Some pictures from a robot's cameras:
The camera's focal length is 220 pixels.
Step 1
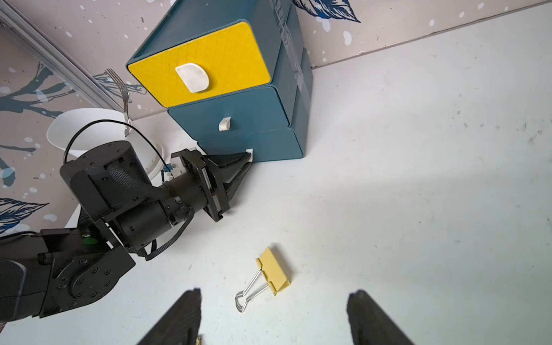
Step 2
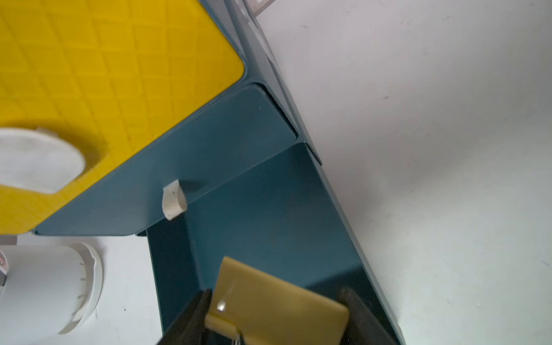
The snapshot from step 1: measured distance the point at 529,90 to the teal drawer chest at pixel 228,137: 44.2 centimeters
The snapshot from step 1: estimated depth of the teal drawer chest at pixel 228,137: 37.7 centimeters
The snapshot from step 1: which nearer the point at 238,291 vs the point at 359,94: the point at 238,291
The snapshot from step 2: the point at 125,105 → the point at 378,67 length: 24.0 centimeters
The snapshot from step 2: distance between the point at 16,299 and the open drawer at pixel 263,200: 29.0 centimeters
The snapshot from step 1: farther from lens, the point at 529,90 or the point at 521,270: the point at 529,90
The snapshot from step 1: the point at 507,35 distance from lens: 38.1 centimeters
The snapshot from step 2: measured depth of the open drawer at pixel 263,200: 25.1 centimeters
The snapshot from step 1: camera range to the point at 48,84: 60.7 centimeters
